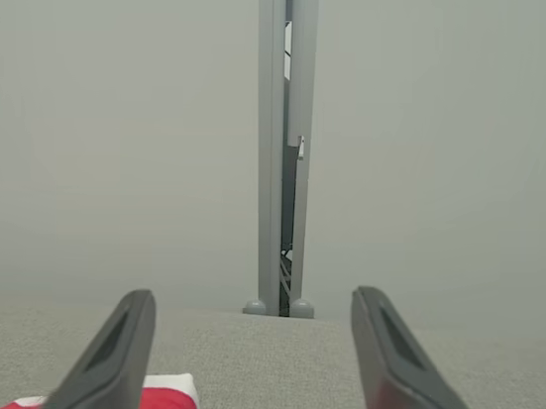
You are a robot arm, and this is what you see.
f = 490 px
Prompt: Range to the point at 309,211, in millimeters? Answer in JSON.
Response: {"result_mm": 687}

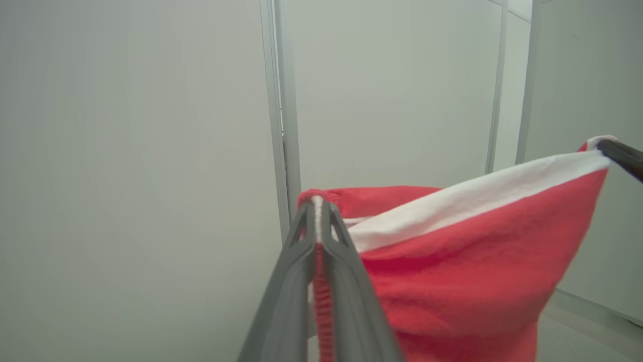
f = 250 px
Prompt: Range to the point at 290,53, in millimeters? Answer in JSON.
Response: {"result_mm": 573}

